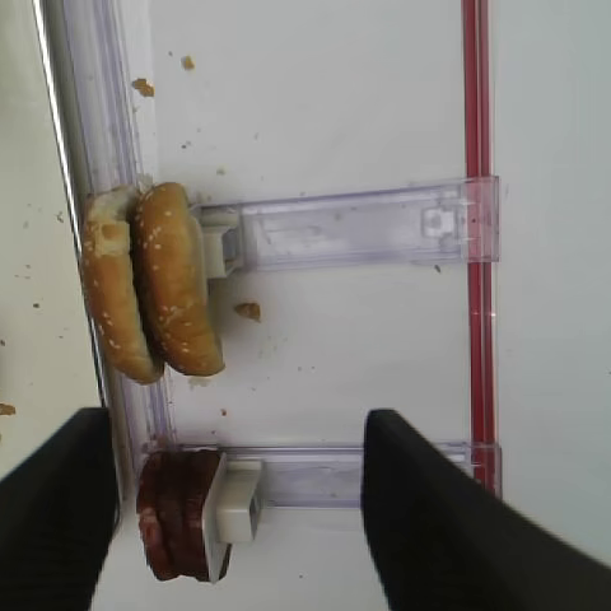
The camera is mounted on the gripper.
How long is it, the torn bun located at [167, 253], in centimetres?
7.6 cm

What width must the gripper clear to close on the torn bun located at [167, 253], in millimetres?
25 mm

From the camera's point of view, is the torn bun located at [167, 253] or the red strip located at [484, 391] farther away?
the red strip

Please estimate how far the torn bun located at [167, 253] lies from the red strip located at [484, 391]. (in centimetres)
17.3 cm

